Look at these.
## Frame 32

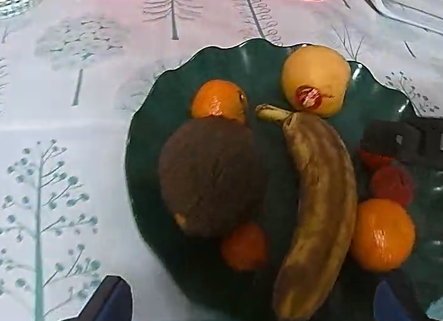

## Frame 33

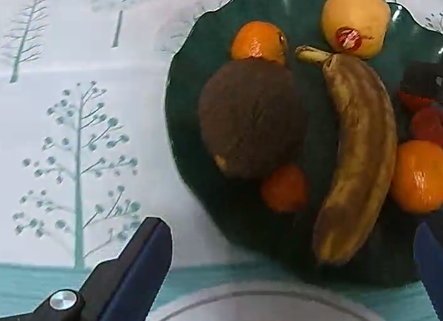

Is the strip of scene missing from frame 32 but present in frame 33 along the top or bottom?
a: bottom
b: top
a
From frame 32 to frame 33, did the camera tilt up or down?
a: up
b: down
b
